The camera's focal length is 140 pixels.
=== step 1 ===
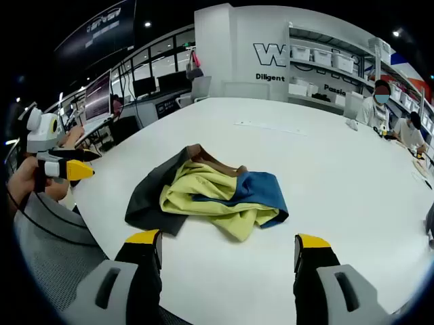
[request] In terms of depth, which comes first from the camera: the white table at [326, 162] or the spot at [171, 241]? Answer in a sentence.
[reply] The spot at [171, 241] is nearer the lens.
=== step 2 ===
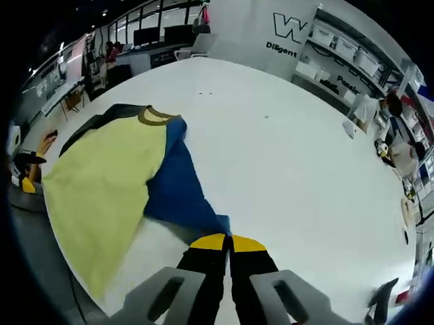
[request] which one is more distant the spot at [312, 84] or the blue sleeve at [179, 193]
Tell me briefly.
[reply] The spot at [312, 84], by depth.
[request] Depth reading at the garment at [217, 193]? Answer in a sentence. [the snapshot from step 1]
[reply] The garment at [217, 193] sits about 22.4 cm away.
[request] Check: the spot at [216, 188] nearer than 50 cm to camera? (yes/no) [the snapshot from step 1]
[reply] Yes.
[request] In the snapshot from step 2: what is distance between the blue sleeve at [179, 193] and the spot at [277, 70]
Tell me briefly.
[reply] Around 248.0 cm.
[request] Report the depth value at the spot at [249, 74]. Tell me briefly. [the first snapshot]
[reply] Looks like 216.2 cm.
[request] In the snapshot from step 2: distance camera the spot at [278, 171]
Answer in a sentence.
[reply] That's 27.7 cm.
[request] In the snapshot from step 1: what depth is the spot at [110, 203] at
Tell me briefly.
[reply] Somewhere near 24.3 cm.
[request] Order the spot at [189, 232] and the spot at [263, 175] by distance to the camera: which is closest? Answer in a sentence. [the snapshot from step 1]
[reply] The spot at [189, 232] is in front.
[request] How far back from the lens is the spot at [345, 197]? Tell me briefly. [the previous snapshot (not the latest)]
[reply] Somewhere near 22.0 cm.
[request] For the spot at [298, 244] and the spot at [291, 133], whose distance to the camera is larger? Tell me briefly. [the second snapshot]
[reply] The spot at [291, 133], by depth.
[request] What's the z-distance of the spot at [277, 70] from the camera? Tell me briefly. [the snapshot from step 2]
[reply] About 180.5 cm.
